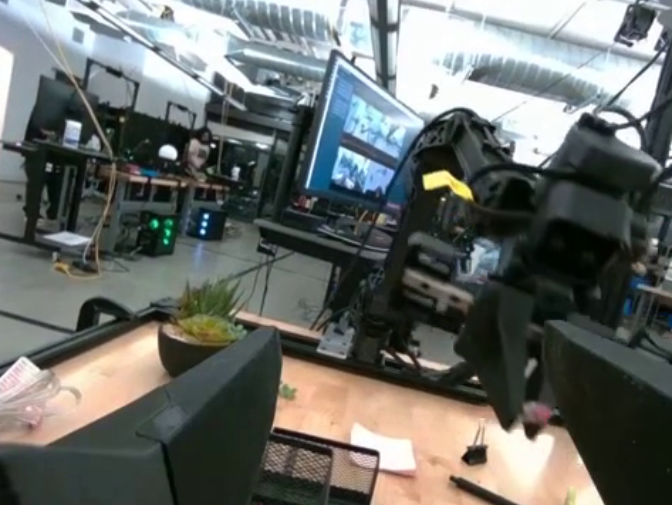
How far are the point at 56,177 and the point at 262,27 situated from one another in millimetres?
2299

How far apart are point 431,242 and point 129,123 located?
4923mm

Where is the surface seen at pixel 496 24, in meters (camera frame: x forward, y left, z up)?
(3.961, -1.414, 1.999)

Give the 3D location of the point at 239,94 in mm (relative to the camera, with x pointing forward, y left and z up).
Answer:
(5380, 1099, 1810)

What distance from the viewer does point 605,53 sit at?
12.400ft

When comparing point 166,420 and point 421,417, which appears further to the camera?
point 421,417

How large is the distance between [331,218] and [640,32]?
329.8cm

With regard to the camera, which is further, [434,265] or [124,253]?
[124,253]

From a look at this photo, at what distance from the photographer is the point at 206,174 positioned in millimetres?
5253

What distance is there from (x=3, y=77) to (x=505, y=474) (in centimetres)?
609.1

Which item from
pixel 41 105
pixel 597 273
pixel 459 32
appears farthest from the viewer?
pixel 459 32

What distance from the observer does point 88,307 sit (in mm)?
721

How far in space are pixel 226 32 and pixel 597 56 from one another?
376.3cm

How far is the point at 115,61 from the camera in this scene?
202.76 inches

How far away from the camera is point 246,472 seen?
0.278 feet

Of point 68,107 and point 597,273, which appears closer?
point 597,273

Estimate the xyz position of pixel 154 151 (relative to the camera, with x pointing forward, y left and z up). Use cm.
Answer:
(481.2, 184.2, 102.6)

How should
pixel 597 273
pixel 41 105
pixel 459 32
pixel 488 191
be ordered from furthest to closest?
1. pixel 459 32
2. pixel 41 105
3. pixel 488 191
4. pixel 597 273

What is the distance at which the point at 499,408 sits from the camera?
22.3cm

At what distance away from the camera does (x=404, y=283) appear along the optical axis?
0.30 m

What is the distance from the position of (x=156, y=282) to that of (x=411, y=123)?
2970 mm

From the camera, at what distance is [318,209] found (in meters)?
1.53

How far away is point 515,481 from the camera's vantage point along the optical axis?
524 millimetres
